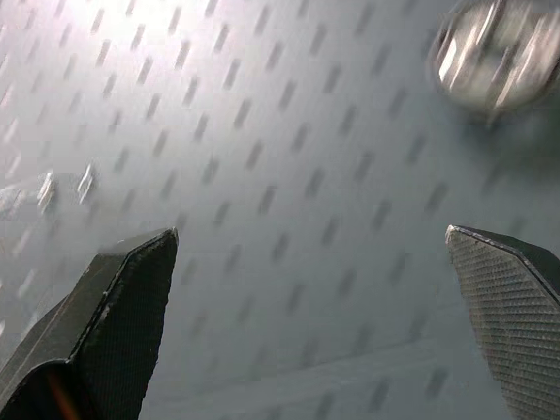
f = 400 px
Seen from the camera, point (54, 115) lies at a depth of 24 cm.
Point (517, 345) has a depth from the camera of 8 cm.
The depth of point (511, 242) is 8 cm.
